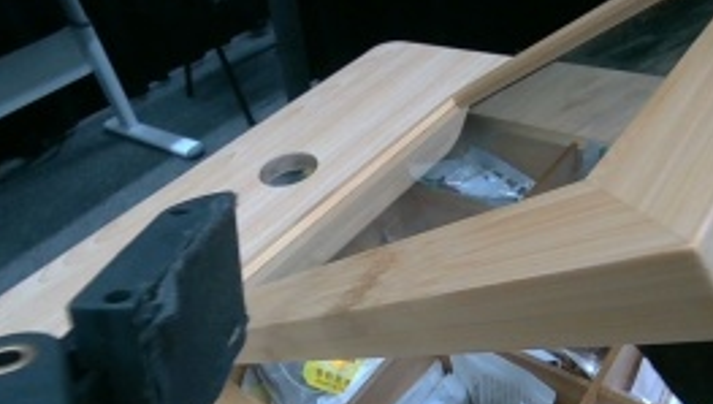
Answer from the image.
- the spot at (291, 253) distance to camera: 11.1 inches.
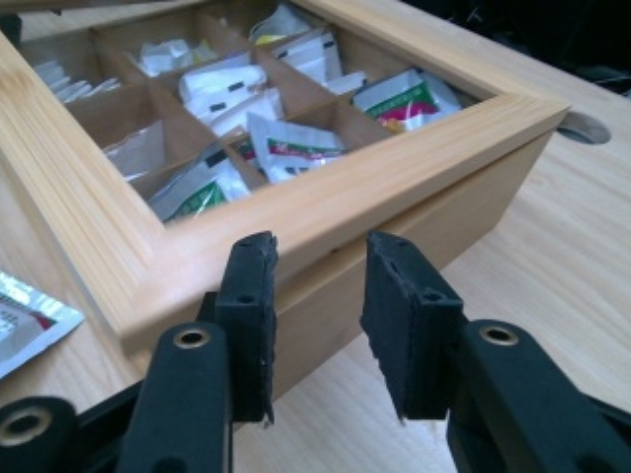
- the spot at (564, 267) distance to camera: 10.3 inches.
